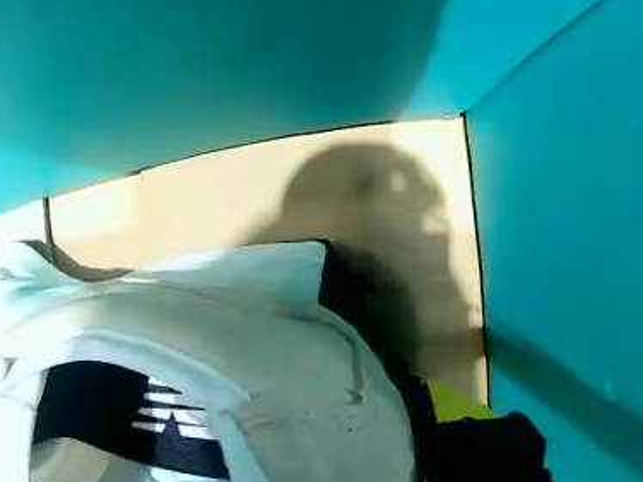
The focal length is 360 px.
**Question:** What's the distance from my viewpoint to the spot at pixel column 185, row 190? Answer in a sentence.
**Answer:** The spot at pixel column 185, row 190 is at a depth of 0.148 metres.

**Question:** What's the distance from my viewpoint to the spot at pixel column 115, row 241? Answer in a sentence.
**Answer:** The spot at pixel column 115, row 241 is at a depth of 0.151 metres.

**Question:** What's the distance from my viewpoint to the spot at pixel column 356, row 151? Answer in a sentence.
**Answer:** The spot at pixel column 356, row 151 is at a depth of 0.145 metres.

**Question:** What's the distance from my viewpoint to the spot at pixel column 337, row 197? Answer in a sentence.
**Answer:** The spot at pixel column 337, row 197 is at a depth of 0.147 metres.

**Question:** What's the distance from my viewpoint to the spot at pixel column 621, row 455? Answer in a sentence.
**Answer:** The spot at pixel column 621, row 455 is at a depth of 0.056 metres.

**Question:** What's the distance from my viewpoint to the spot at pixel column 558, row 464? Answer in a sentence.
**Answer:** The spot at pixel column 558, row 464 is at a depth of 0.087 metres.

